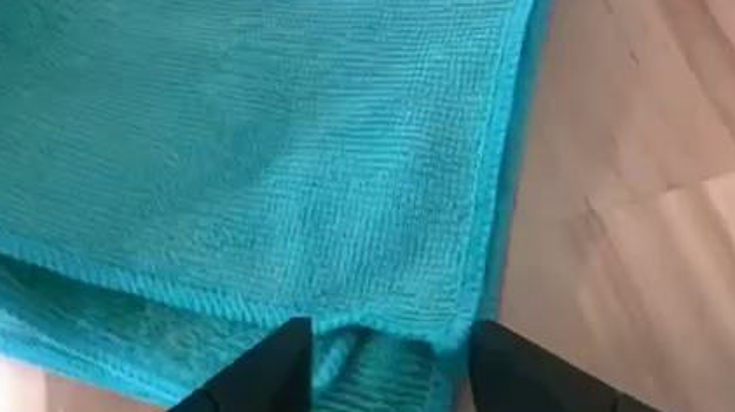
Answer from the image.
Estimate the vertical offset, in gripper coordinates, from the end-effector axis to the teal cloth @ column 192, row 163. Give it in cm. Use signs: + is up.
3.0
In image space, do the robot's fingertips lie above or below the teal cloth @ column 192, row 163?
below
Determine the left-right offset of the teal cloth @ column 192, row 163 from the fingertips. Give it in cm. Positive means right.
-4.7
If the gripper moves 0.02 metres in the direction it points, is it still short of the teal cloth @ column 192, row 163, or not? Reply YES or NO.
YES
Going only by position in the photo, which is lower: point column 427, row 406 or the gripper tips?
point column 427, row 406
